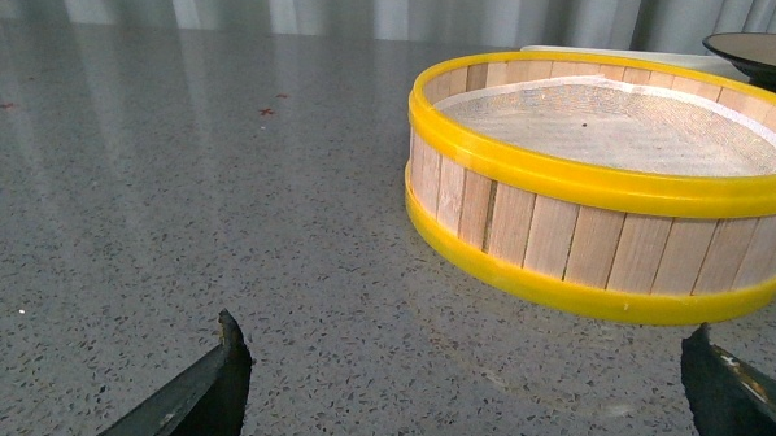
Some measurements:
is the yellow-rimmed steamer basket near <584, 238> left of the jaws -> nope
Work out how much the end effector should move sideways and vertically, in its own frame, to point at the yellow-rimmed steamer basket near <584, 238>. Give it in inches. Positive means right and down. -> [2.3, 1.3]
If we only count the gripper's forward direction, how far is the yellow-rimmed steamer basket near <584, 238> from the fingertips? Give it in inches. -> 4.1
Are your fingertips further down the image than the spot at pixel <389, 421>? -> nope
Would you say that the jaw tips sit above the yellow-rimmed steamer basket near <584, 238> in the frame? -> nope
